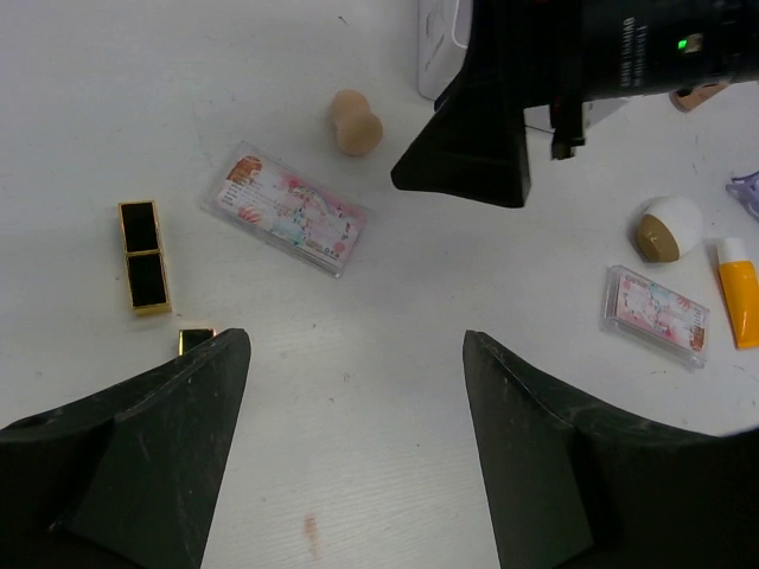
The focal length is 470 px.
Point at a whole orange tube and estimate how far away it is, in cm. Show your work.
Location: (737, 269)
Edge pixels: (729, 238), (754, 346)
Size in the image = √((754 - 729)² + (346 - 238)²) = 111 px
Real size ≈ 11.6 cm
Distance from the camera = focal length · real size / size in the image = 470 · 11.6 / 111 = 49.1 cm
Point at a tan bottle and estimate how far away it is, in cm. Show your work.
Location: (359, 129)
Edge pixels: (348, 91), (365, 154)
Size in the image = √((365 - 348)² + (154 - 91)²) = 65 px
Real size ≈ 5.3 cm
Distance from the camera = focal length · real size / size in the image = 470 · 5.3 / 65 = 38.3 cm
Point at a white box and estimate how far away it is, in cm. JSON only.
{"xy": [444, 18], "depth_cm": 39.0}
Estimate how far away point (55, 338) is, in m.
0.295
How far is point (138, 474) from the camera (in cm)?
8.2
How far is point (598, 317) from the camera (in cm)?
43.5
